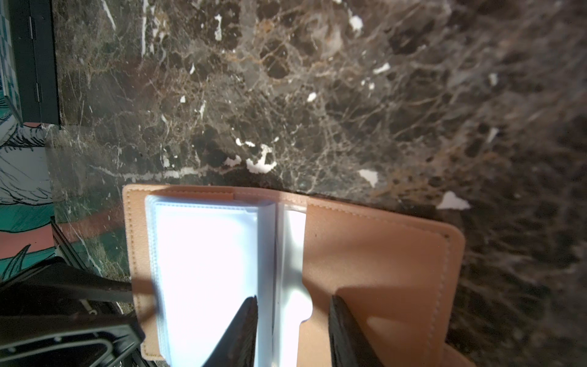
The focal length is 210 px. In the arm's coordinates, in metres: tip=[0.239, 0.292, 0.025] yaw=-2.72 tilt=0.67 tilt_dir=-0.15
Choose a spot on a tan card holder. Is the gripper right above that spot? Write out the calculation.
Tan card holder: pixel (384, 259)
Going straight down, the gripper lands at: (303, 294)
Offset right in the image ≈ 0.036 m
Offset up in the image ≈ 0.027 m
Image right, in the arm's axes = (cos(yaw), sin(yaw)) = (cos(-2.72), sin(-2.72)) = (-0.912, -0.409)
Image up, in the arm's axes = (-sin(yaw), cos(yaw)) = (0.409, -0.912)
Move = offset right * image right + offset up * image up = 0.036 * (-0.912, -0.409) + 0.027 * (0.409, -0.912) = (-0.022, -0.039) m
Goal = tip + move = (0.239, 0.292) + (-0.022, -0.039) = (0.217, 0.253) m
Distance to move = sqrt((-0.022)^2 + (-0.039)^2) = 0.045 m
Lined up (within 0.02 m)? 0.045 >= 0.02, so no
